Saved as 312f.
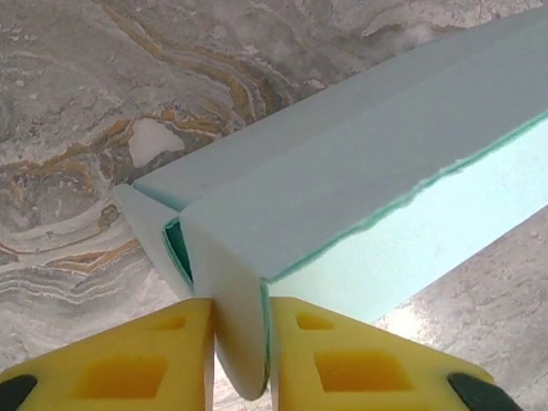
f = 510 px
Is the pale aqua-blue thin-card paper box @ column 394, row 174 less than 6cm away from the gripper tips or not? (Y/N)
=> Y
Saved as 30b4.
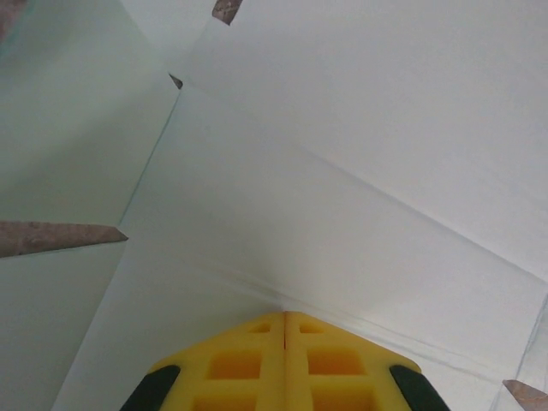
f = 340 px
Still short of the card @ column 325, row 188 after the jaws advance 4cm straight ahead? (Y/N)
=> N
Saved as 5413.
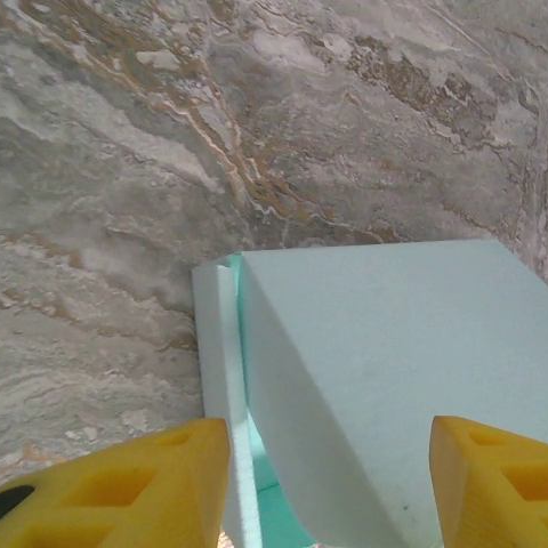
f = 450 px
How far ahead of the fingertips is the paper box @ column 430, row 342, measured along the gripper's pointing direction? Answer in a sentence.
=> The fingertips would draw level with the paper box @ column 430, row 342 after a forward move of 6cm.
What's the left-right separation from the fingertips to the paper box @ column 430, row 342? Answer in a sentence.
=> Lining my fingers up with the paper box @ column 430, row 342 takes a sideways move of 4cm to the right.
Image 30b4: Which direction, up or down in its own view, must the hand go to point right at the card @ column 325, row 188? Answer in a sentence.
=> To be aimed dead at the card @ column 325, row 188, I should move in my camera view up.
